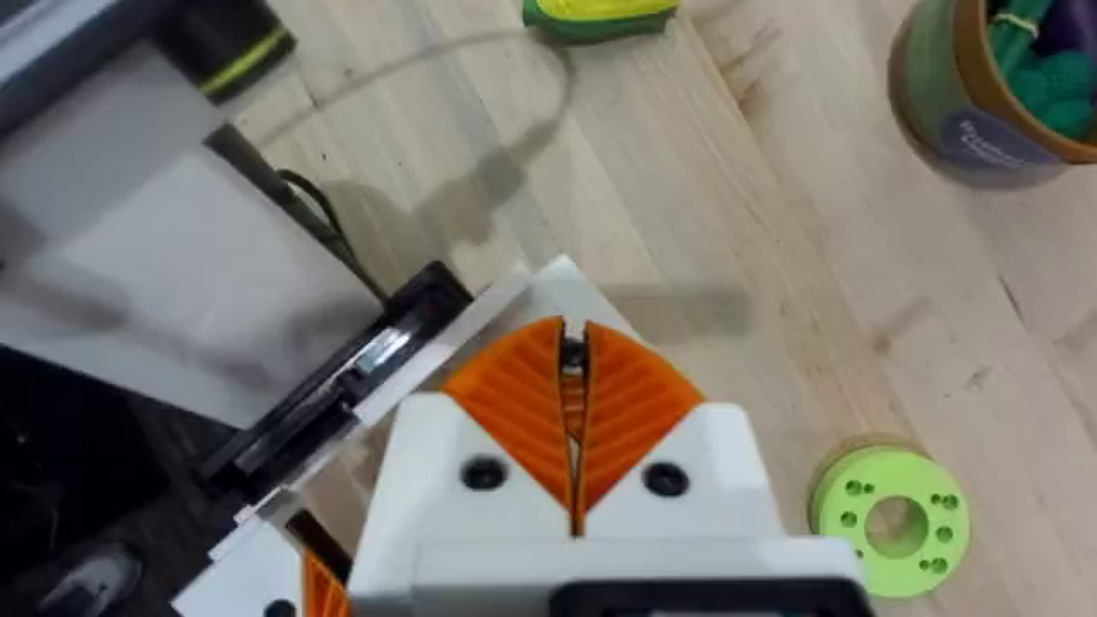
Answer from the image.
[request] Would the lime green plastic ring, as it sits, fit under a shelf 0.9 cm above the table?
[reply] no
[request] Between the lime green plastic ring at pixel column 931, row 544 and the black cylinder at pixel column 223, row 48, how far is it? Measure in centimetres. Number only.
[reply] 42.2
